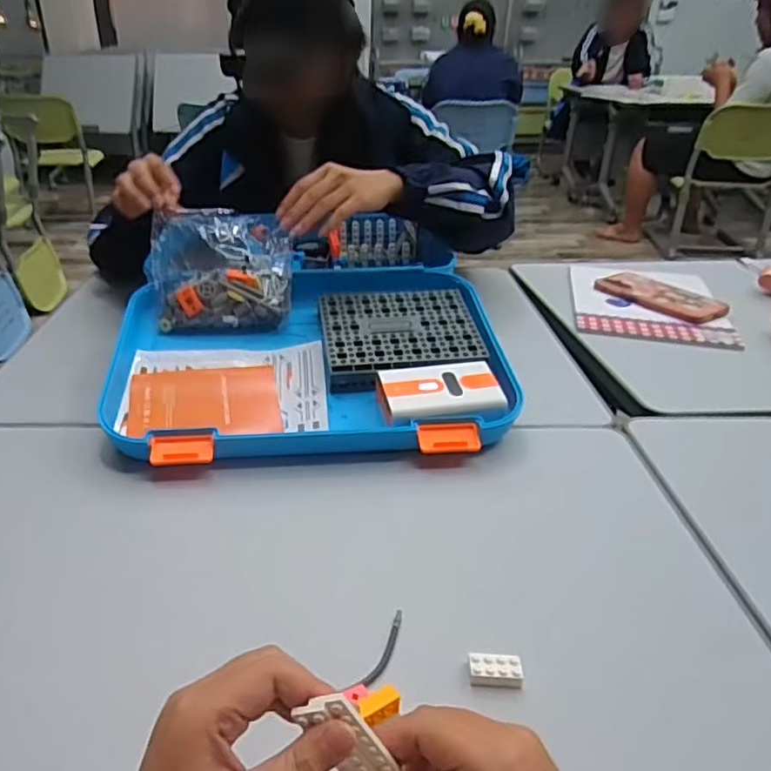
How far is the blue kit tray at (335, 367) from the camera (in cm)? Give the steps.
Opposite edges: (98, 401), (520, 383)
True span across the view ≈ 45.5 cm
Apparent span = √((520 - 98)² + (401 - 383)²) = 422 px
Focal length ≈ 630 px
Distance = focal length · true span / apparent span = 630 · 45.5 / 422 = 67.9 cm
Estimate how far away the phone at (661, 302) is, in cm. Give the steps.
Opposite edges: (597, 278), (722, 317)
True span across the view ≈ 18.7 cm
Apparent span = √((722 - 597)² + (317 - 278)²) = 131 px
Distance = focal length · true span / apparent span = 630 · 18.7 / 131 = 89.9 cm
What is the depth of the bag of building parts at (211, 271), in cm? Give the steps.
Opposite edges: (147, 271), (292, 271)
True span across the view ≈ 16.6 cm
Apparent span = 292 - 147 = 145 px
Distance = focal length · true span / apparent span = 630 · 16.6 / 145 = 72.1 cm
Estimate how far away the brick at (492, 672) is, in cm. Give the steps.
Opposite edges: (468, 669), (524, 673)
True span across the view ≈ 3.6 cm
Apparent span = √((524 - 468)² + (673 - 669)²) = 56 px
Distance = focal length · true span / apparent span = 630 · 3.6 / 56 = 40.5 cm
